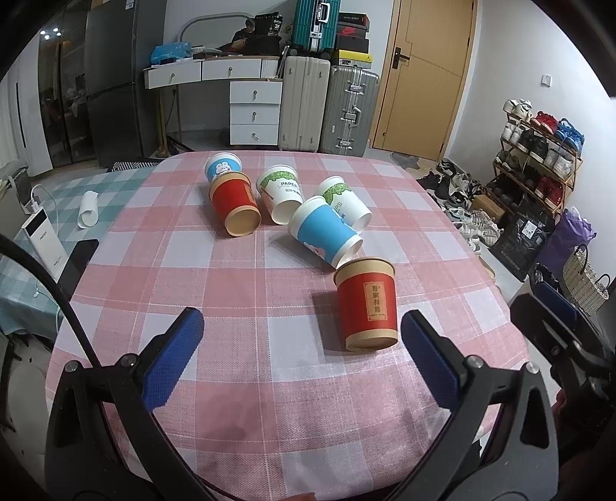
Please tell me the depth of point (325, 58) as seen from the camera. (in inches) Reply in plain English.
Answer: In this image, the depth of point (325, 58) is roughly 51.1 inches.
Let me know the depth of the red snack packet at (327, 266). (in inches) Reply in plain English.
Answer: The camera can't see the red snack packet from here.
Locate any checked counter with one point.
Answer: (239, 339)
